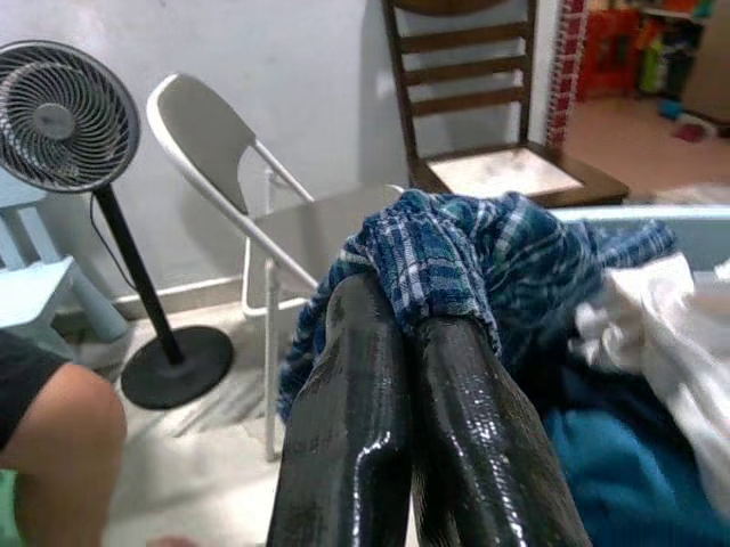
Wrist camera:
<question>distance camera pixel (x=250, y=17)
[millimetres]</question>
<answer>1095 mm</answer>
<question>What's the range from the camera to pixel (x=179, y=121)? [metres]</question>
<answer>0.724 m</answer>
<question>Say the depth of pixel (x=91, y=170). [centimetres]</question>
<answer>87.1 cm</answer>
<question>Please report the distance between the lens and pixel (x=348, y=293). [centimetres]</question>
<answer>8.1 cm</answer>
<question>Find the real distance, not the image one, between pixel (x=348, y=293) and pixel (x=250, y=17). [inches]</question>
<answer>47.6 in</answer>
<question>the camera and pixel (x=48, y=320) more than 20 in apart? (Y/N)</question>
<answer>Y</answer>
